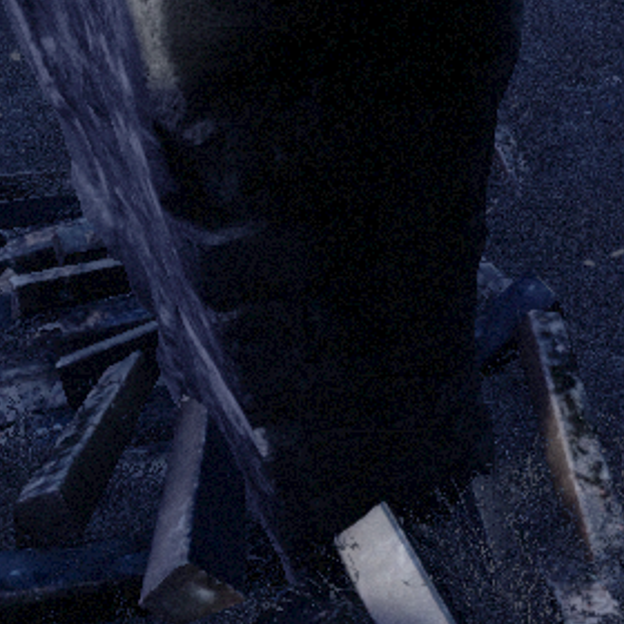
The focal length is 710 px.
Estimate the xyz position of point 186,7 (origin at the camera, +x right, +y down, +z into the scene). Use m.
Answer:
(-0.21, -0.51, 1.21)

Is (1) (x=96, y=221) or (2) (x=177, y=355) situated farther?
(1) (x=96, y=221)

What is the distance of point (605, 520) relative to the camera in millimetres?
2404

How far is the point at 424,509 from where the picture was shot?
2.52 meters

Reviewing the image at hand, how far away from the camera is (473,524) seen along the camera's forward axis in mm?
2527

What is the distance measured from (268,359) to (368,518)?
809mm

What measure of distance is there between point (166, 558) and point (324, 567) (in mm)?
570

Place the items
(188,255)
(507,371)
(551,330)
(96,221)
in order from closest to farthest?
(188,255)
(551,330)
(507,371)
(96,221)

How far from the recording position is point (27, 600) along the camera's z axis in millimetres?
2207

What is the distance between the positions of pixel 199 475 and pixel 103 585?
17.6 inches

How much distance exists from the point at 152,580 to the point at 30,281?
2040 millimetres

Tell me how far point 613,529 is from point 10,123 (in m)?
6.10

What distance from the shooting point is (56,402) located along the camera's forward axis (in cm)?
363

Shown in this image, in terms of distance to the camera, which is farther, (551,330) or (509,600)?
(551,330)

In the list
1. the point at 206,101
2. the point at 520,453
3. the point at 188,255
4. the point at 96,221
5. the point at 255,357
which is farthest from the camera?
the point at 96,221

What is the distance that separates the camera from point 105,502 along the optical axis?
10.1 feet

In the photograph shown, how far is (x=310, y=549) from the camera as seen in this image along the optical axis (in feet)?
7.79

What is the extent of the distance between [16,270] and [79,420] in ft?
5.60

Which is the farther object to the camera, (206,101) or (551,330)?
(551,330)

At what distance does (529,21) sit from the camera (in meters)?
6.63

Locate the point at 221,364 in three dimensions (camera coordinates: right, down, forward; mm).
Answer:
(-245, 148, 2018)

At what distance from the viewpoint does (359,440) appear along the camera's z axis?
2.16m

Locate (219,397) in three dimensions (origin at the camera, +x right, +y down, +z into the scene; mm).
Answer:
(-303, 291, 2426)
